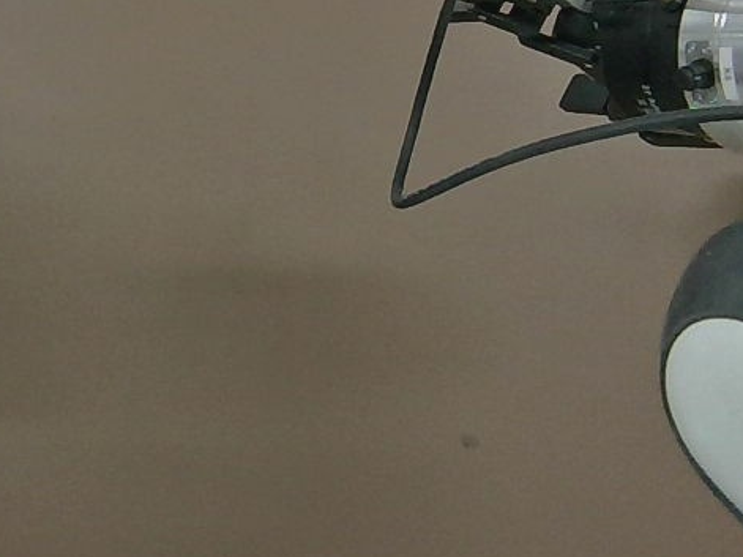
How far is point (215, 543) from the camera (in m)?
0.831
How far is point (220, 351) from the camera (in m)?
0.856
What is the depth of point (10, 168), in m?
0.877
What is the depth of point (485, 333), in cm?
85.9
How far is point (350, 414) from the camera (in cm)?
85.3
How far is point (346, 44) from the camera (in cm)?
89.4
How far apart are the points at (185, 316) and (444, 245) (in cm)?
21.5
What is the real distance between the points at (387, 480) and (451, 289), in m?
0.157
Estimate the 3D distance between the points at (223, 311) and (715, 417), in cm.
57.5
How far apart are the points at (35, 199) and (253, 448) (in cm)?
26.4
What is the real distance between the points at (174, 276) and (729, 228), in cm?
57.7
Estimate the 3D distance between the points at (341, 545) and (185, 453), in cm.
14.0
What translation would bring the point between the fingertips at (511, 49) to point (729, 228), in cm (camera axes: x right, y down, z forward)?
1.3, 7.7, -25.9
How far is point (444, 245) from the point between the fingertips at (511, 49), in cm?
30.7
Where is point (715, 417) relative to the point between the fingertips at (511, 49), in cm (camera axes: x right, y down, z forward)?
0.0, 13.1, -28.1
